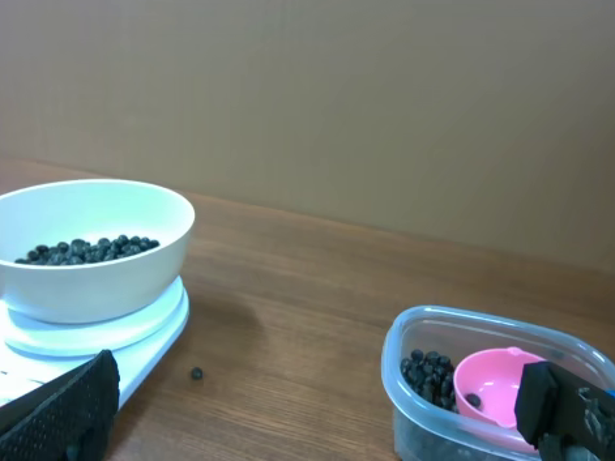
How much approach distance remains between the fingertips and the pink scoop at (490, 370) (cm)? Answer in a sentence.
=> Looking down the gripper's axis, the fingertips are behind the pink scoop at (490, 370) by 15.6cm.
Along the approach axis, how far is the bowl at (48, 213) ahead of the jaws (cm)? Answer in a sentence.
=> Depth-wise, along the approach, the bowl at (48, 213) lies in front of the fingers by 28.3cm.
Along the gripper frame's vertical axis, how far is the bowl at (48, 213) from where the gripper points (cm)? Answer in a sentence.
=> The gripper's vertical error to the bowl at (48, 213), expressed in its own frame, is 8.0cm down.
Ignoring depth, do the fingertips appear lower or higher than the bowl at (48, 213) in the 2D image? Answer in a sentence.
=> In the 2D image, the fingertips appear lower than the bowl at (48, 213).
